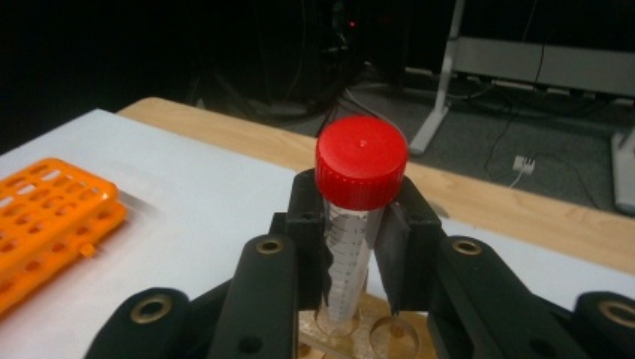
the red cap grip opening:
20mm.
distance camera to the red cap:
75mm.
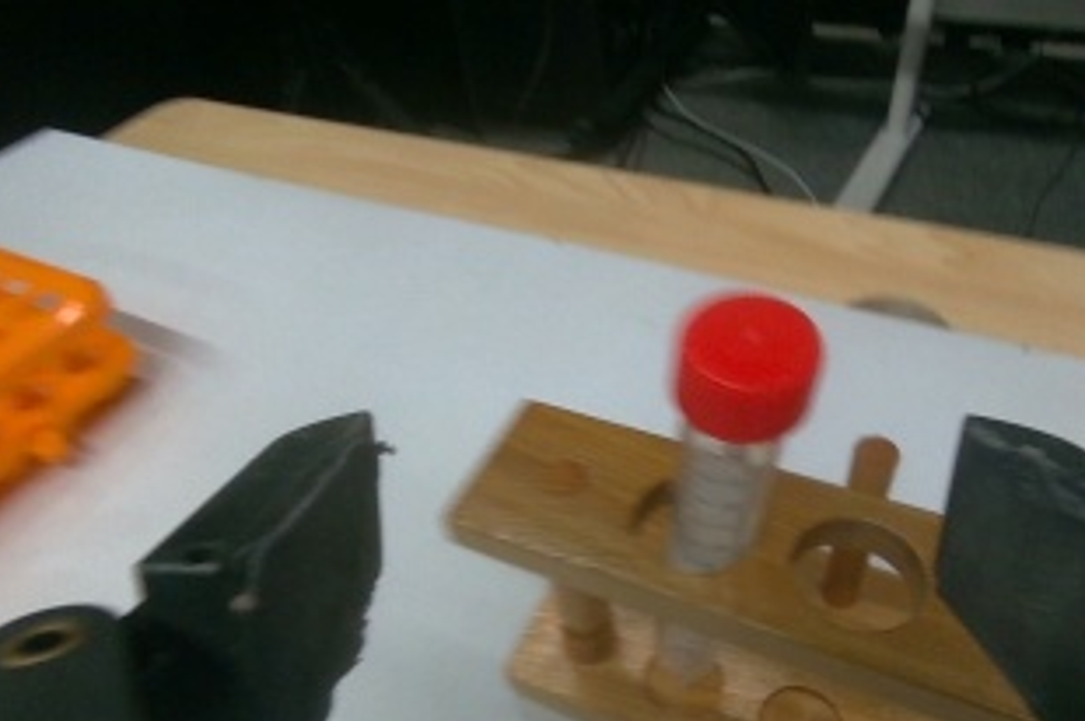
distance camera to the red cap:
106mm.
